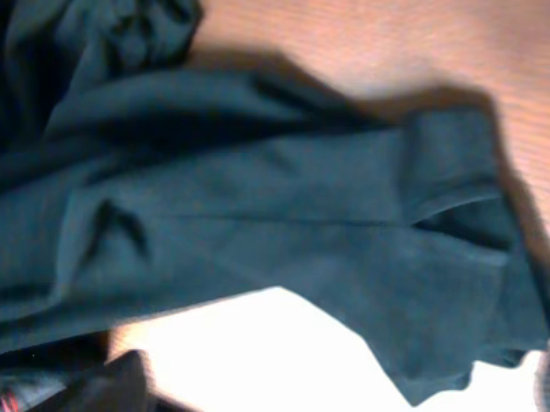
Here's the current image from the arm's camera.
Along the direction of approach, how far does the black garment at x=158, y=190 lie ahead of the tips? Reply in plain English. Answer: Along where the gripper points, the separation between its tips and the black garment at x=158, y=190 is 6.4in.
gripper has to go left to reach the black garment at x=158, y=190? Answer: Yes.
